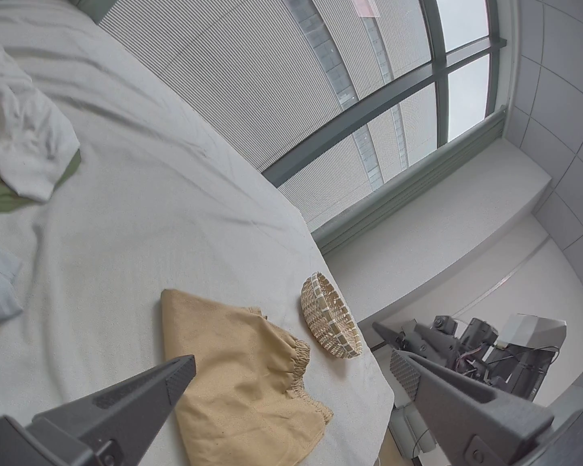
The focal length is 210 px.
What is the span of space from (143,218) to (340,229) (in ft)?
5.786

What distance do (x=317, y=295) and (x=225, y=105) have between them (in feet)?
3.623

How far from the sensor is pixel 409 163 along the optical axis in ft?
6.087

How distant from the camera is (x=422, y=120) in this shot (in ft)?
5.043

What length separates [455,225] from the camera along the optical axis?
1.715 metres

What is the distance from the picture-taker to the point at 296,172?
1431mm

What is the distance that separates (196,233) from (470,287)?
287.1 centimetres

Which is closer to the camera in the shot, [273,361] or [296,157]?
[273,361]

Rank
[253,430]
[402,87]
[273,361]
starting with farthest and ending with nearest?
[402,87], [273,361], [253,430]

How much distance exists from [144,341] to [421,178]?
2218 millimetres

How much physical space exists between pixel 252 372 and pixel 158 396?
0.229 meters

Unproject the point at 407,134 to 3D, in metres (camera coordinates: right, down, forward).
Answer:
(0.993, -0.861, 1.585)

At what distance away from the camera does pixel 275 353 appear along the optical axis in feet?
0.998

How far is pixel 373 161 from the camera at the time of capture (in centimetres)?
167.6

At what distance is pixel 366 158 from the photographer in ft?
5.313

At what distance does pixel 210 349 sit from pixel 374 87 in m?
1.714

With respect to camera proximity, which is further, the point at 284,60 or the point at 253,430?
the point at 284,60

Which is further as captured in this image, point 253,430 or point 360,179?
point 360,179

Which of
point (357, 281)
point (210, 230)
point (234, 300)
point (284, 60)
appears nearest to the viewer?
point (234, 300)

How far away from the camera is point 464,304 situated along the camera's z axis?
1937 millimetres

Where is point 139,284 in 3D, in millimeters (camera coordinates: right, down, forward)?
(-186, 59, 214)

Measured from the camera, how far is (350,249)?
6.932 ft

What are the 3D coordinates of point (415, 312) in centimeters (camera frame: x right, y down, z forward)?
(148.2, 91.3, 215.3)
